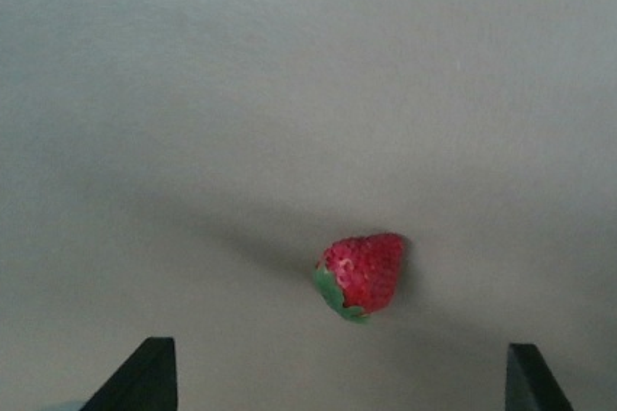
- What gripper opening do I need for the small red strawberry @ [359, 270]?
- 30 millimeters
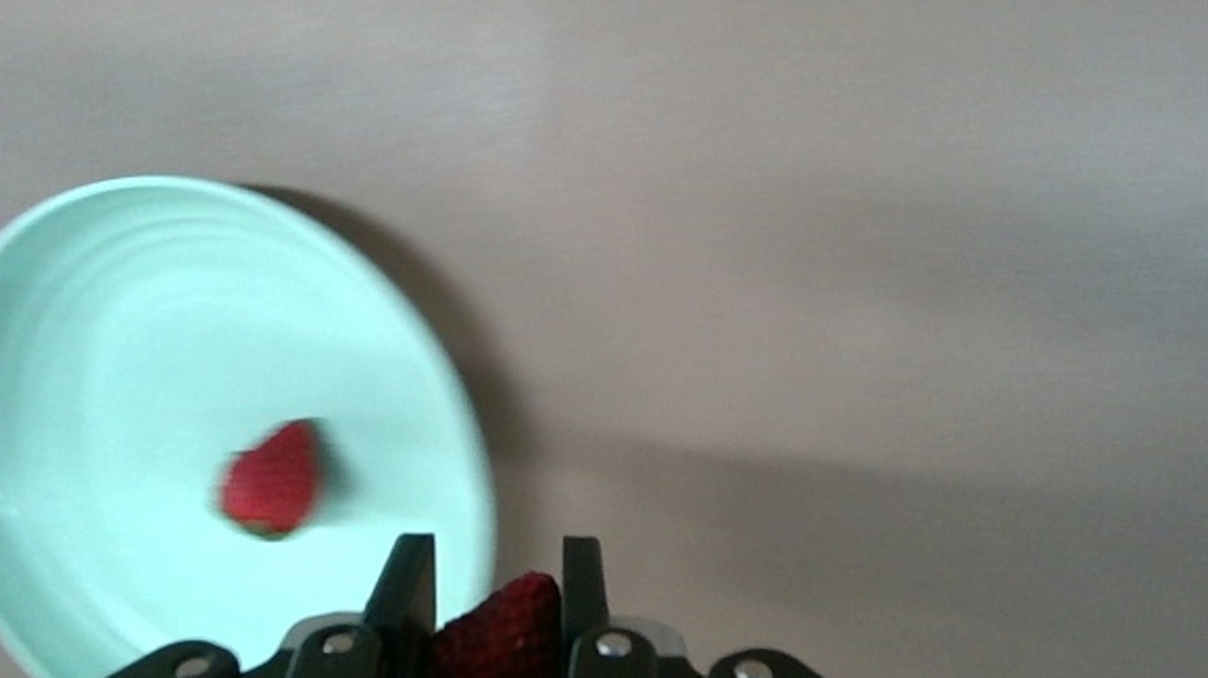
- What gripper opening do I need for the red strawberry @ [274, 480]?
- 32 millimeters
